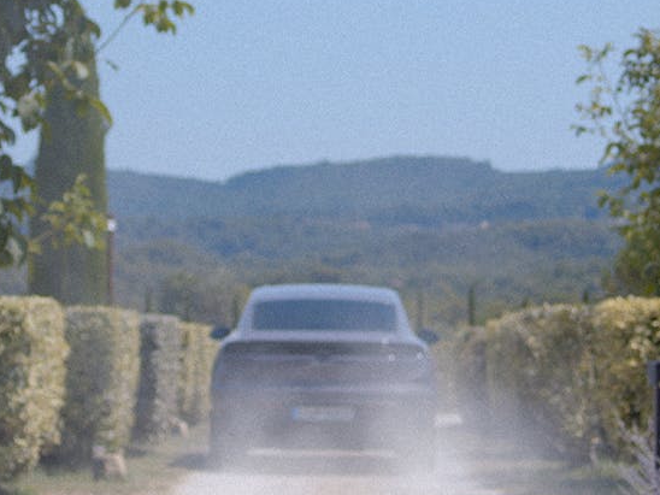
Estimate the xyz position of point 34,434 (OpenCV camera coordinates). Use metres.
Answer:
(-2.39, 1.51, 15.18)

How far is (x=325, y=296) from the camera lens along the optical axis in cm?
1794

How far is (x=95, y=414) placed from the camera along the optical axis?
59.5ft

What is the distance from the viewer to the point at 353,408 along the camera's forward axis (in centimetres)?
1653

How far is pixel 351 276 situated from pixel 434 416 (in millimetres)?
60262

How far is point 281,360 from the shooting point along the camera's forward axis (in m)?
16.6

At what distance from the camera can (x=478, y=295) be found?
238 feet

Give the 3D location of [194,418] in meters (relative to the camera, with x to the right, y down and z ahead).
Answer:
(-2.12, 2.67, 29.47)

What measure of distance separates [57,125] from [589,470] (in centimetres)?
899

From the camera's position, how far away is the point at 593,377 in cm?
1651

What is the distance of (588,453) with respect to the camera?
18050 millimetres

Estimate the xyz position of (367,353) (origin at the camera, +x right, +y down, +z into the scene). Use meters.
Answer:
(0.33, 0.93, 16.55)

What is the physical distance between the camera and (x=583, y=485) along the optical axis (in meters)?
16.8

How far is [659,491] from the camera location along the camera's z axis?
37.8 feet
